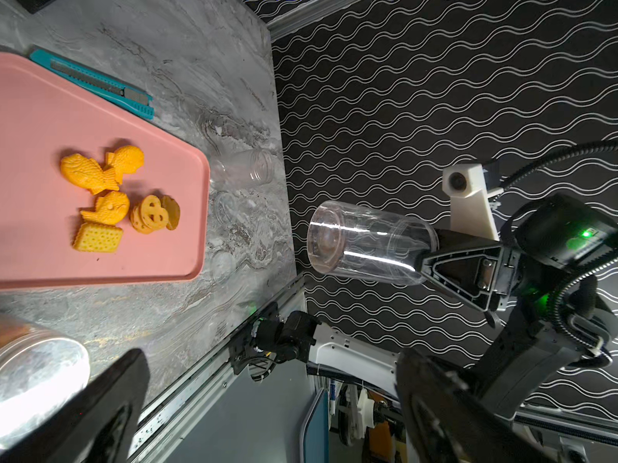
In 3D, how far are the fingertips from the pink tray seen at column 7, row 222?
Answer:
12.2 inches
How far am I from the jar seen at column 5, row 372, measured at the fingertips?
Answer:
7.4 inches
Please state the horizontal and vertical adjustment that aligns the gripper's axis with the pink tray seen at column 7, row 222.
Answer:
10.3 inches left; 1.2 inches down
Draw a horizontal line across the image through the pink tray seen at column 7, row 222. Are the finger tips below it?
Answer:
yes
